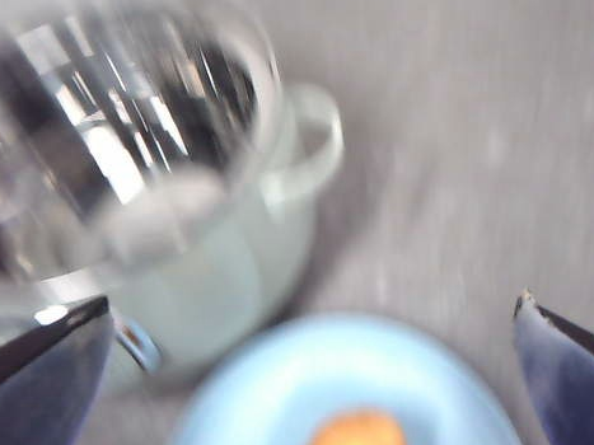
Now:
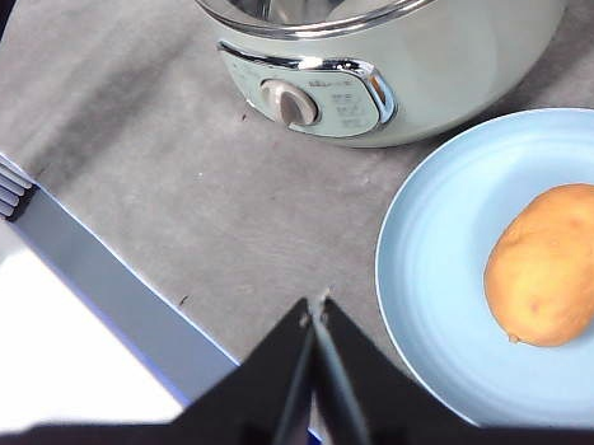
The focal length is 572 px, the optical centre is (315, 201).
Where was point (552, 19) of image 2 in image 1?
[305, 232]
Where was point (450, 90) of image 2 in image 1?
[216, 318]
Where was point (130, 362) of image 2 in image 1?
out of view
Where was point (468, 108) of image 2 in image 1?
[239, 329]
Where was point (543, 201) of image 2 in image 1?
[322, 433]
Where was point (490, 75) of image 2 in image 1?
[254, 295]
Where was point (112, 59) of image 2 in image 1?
out of view
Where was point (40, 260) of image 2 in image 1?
out of view
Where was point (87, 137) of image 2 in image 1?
out of view
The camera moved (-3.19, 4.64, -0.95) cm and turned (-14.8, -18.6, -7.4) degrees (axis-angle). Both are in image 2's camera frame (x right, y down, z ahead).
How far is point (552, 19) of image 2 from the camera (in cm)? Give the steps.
Match in image 1: (305, 232)
Lens distortion: small
With the camera's turn undone = (305, 232) rotated by (14.8, 18.6, 7.4) degrees = (505, 91)
Parallax in y = 91 - 19 = 72 px
Pixels from centre = 91 - 201 = -110 px
Depth = (focal length * move down - pixels from centre * move ahead) / parallax = (572 * 4.64 - (-110) * (-0.95)) / 72 = (2654.08 - 104.5) / 72 = 2549.58 / 72 = 35.4 cm
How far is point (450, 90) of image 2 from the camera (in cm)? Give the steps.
Match in image 1: (216, 318)
Lens distortion: small
With the camera's turn undone = (216, 318) rotated by (14.8, 18.6, 7.4) degrees = (400, 166)
Parallax in y = 166 - 90 = 76 px
Pixels from centre = 166 - 201 = -35 px
Depth = (focal length * move down - pixels from centre * move ahead) / parallax = (572 * 4.64 - (-35) * (-0.95)) / 76 = (2654.08 - 33.25) / 76 = 2620.83 / 76 = 34.5 cm
